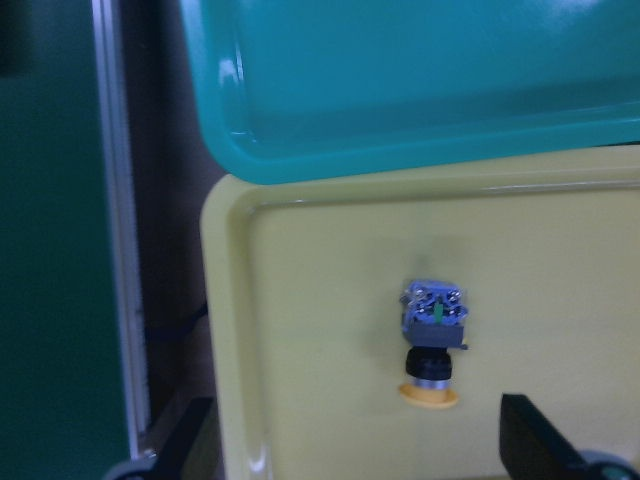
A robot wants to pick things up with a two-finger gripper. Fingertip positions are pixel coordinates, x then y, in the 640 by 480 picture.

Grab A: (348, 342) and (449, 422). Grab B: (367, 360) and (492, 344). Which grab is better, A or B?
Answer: B

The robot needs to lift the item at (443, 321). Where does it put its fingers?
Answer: [[381, 307], [477, 394]]

